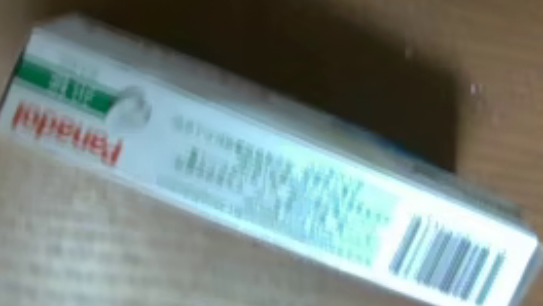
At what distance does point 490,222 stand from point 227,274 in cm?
8.2

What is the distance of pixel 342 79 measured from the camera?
19.3 cm

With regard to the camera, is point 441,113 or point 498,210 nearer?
point 498,210

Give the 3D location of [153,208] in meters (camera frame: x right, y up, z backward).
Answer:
(-0.034, -0.015, -0.195)

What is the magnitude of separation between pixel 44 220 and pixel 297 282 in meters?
0.075

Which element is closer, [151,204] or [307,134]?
[307,134]

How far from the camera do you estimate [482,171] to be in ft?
0.673

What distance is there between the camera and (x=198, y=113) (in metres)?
0.139

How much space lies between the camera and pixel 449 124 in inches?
7.88

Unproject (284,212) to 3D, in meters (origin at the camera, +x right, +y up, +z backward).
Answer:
(0.003, -0.013, -0.147)

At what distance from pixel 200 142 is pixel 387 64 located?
0.076 meters

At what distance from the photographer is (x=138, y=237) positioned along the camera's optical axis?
196 mm

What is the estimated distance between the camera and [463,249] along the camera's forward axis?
0.154 m

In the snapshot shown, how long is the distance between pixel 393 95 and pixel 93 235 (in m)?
0.095

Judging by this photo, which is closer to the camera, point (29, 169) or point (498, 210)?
point (498, 210)

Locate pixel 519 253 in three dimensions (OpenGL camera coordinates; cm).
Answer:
(5.7, -2.3, -15.5)

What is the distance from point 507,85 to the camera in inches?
7.87

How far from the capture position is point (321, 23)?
0.188m

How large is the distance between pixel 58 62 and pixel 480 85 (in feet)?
0.408

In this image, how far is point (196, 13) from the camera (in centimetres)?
18.3

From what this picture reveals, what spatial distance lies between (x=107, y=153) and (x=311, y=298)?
0.308 feet
